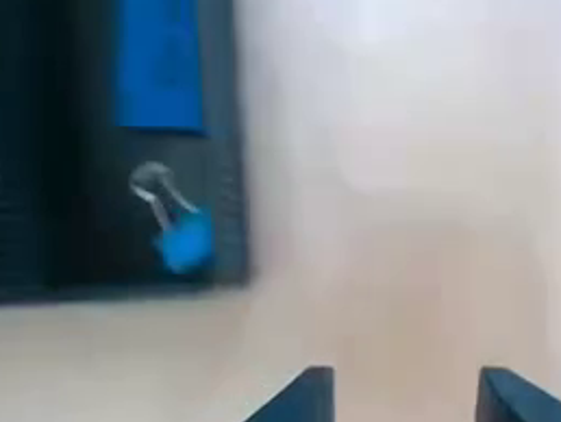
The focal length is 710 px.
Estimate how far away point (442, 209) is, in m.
0.168
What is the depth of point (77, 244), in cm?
17.2
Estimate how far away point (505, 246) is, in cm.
16.7
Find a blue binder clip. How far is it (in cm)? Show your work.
Pixel: (185, 244)
Edges: (154, 161), (197, 268)
Span in pixels = sqrt((197 - 154)**2 + (268 - 161)**2) = 115 px
Physical span ~ 2.8 cm
Depth = focal length * physical span / span in pixels = 710 * 2.8 / 115 = 17.3 cm
